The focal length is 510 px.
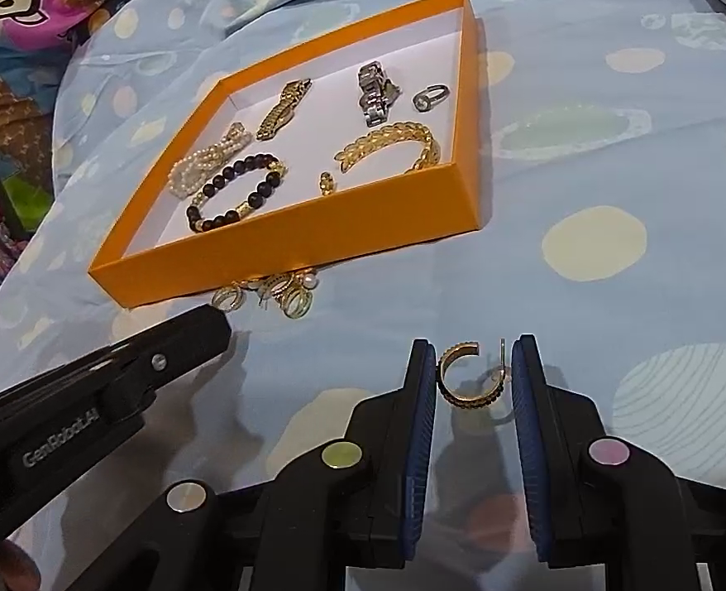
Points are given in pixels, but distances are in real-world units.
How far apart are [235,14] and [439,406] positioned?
21.47 inches

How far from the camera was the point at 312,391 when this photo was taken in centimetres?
17.3

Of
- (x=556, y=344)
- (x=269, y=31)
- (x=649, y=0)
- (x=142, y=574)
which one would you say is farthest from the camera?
(x=269, y=31)

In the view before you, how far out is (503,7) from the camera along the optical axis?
30.5 cm

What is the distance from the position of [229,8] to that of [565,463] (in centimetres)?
61.1

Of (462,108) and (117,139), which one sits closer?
(462,108)

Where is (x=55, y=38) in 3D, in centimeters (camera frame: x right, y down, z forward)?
(-51.0, -36.6, 62.6)

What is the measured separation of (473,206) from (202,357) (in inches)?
4.40

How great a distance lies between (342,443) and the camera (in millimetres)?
86

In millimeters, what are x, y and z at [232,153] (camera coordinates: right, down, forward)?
(-92, -94, 336)

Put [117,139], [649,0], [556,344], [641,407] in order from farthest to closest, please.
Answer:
[117,139] → [649,0] → [556,344] → [641,407]

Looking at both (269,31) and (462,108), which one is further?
(269,31)

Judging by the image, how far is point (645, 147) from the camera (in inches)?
6.59

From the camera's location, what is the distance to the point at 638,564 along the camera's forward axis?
0.174ft

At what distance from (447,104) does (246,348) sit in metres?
0.156

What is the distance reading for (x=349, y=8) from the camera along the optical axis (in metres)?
0.434

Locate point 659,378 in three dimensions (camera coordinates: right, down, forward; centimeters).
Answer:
(7.6, 2.4, 11.8)

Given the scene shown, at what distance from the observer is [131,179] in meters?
0.409

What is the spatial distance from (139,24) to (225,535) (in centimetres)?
72.2

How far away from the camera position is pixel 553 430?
0.085 meters

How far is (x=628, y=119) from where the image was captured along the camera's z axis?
0.181 meters

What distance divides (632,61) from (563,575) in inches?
8.84

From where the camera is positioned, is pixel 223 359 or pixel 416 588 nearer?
pixel 416 588
